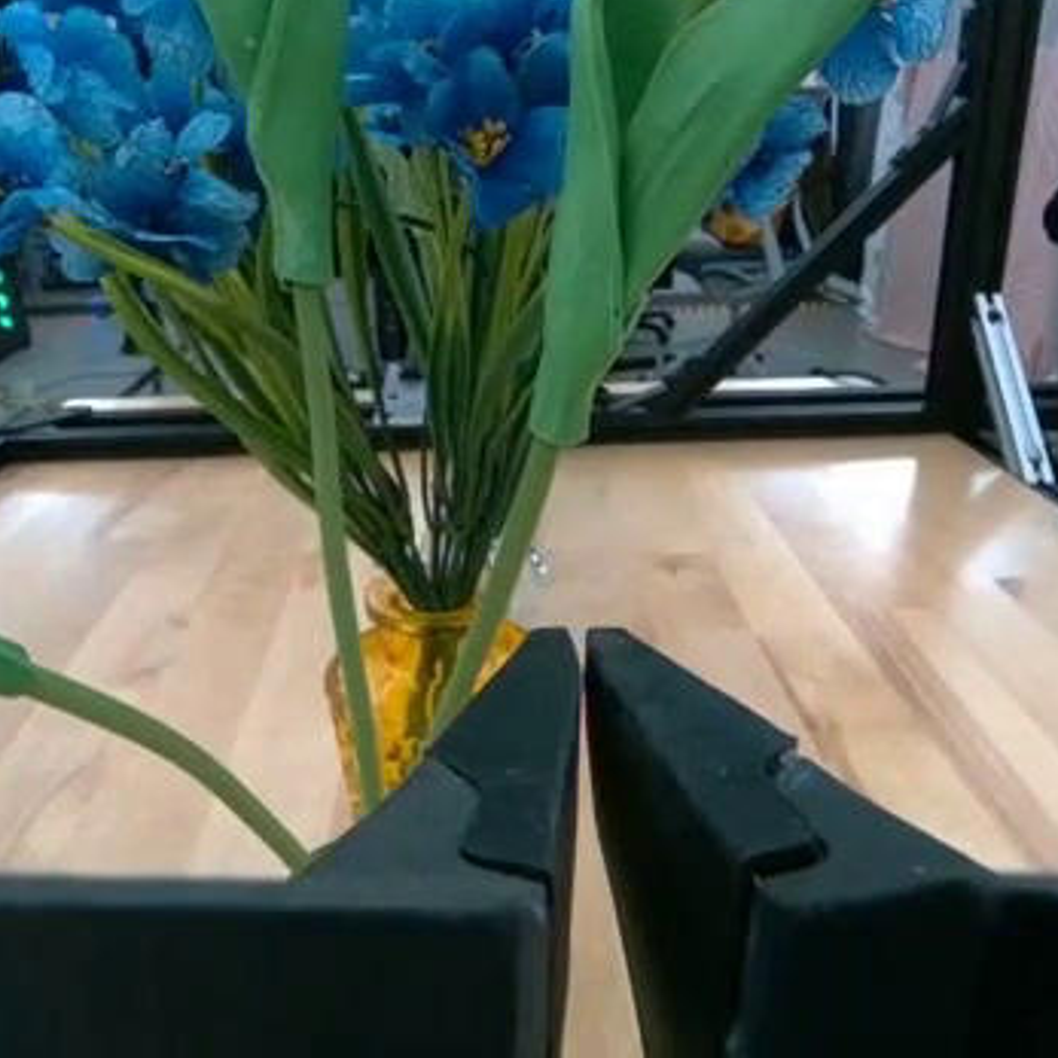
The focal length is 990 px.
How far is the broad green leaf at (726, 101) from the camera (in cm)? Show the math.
Real size ≈ 1.4 cm
Opposite edges: (666, 54), (759, 127)
Apparent size = √((759 − 666)² + (127 − 54)²) = 118 px
Distance = focal length × real size / apparent size = 990 × 1.4 / 118 = 11.7 cm
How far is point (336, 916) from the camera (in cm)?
3.5
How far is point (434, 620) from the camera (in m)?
0.294
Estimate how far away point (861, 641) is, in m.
0.472
